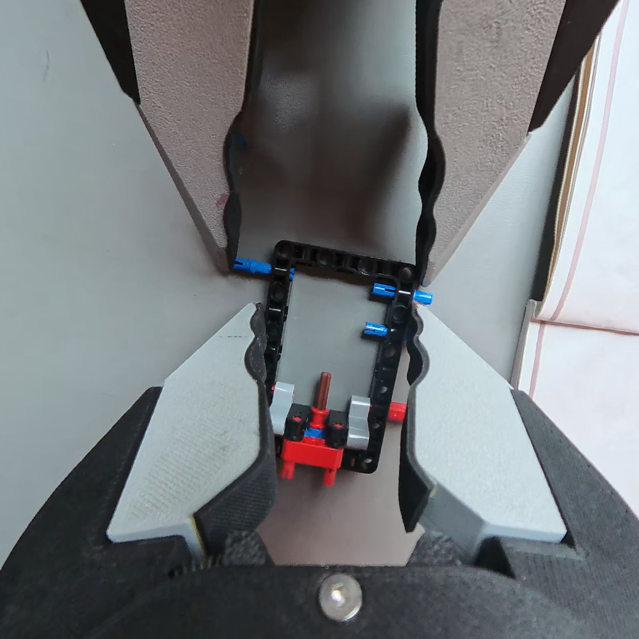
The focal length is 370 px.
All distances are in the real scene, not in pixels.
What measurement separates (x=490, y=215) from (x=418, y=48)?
0.257 feet

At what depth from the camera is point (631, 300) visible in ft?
0.45

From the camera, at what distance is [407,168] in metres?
0.15

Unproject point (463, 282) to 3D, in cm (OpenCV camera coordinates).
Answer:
(6.0, -1.4, 15.1)

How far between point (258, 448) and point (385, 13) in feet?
0.51

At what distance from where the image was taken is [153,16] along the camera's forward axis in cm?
8.0

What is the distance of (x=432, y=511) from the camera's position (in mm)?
67

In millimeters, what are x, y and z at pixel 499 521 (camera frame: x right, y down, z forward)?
(31, 35, 59)

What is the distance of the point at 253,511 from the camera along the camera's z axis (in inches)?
2.76

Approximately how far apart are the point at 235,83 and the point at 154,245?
84 mm

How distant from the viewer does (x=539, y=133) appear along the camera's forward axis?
5.62 inches

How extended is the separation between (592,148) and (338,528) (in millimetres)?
185

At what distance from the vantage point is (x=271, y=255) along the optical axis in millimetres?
152

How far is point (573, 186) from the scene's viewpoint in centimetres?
13.3

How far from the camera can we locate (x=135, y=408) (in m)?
0.09

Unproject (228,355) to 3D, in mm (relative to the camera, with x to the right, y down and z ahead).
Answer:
(-25, 11, 104)
